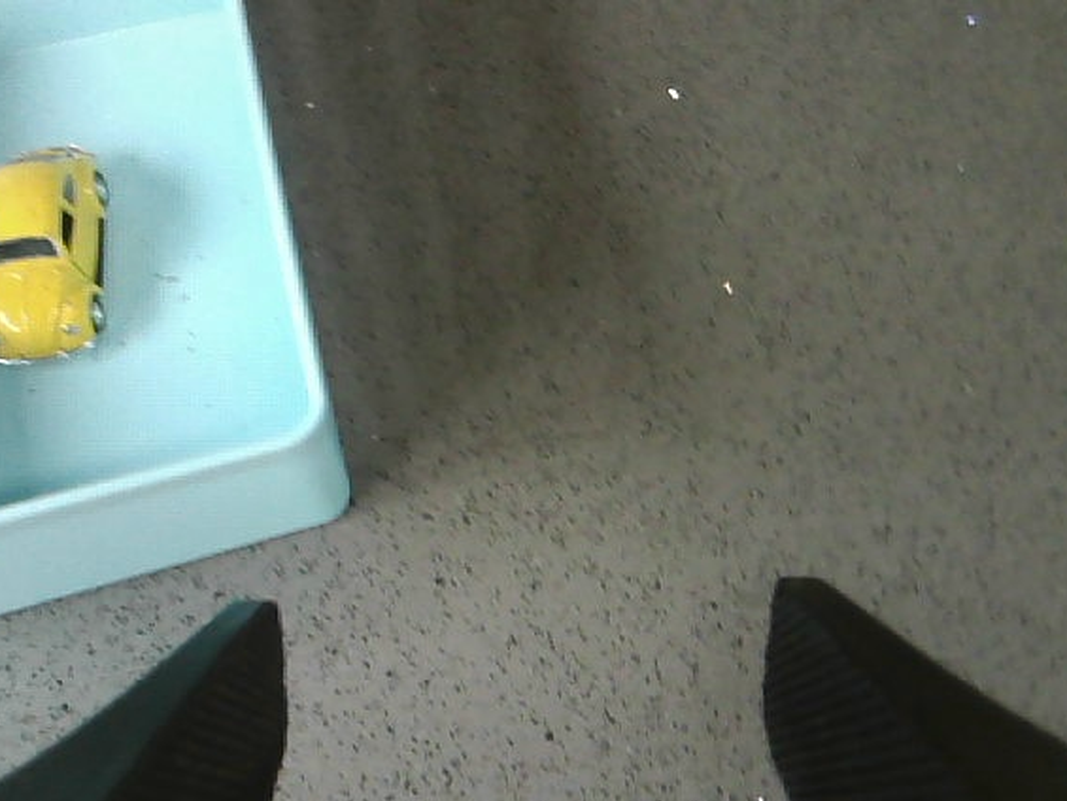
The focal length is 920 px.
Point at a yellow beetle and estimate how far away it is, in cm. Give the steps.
Location: (40, 225)
Edges: (41, 152), (41, 357)
Size in pixels = 357 - 152 = 205 px
Actual size ≈ 9.4 cm
Depth = focal length · actual size / size in pixels = 920 · 9.4 / 205 = 42.2 cm
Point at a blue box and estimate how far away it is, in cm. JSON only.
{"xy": [182, 443], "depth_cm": 39.2}
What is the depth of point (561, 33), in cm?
48.9
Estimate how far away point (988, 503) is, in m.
0.383
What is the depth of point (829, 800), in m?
0.094
